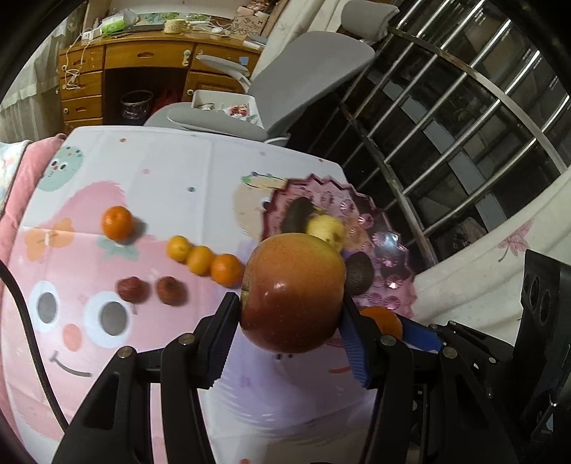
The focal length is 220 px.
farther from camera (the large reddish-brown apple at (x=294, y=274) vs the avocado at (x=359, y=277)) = The avocado
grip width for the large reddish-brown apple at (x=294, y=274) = 0.048 meters
